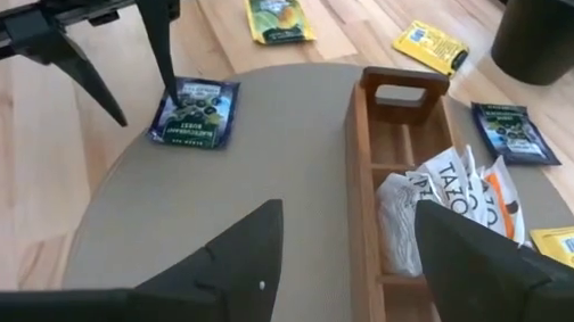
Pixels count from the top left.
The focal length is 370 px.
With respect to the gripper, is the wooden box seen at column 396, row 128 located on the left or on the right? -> Right.
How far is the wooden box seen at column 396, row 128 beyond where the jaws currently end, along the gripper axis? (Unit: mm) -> 220 millimetres.
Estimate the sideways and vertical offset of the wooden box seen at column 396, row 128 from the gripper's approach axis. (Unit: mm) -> Right: 57 millimetres and down: 40 millimetres.
